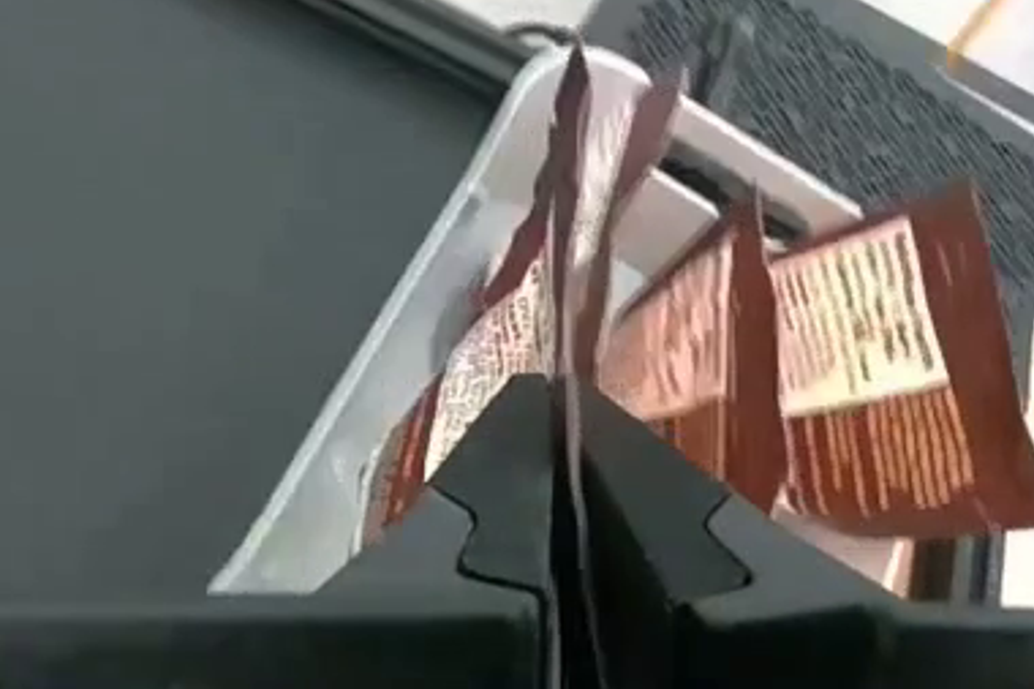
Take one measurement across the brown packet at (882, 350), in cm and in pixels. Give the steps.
Real size ≈ 7.8 cm
Edges: (850, 227), (932, 538)
Size in the image = √((932 - 850)² + (538 - 227)²) = 322 px
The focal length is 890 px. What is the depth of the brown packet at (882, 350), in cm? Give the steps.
Distance from the camera = focal length · real size / size in the image = 890 · 7.8 / 322 = 21.6 cm
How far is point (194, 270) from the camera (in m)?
0.274
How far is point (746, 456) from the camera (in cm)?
16.7
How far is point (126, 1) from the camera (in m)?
0.301
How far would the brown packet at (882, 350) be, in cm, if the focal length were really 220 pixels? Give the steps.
Distance from the camera = focal length · real size / size in the image = 220 · 7.8 / 322 = 5.3 cm
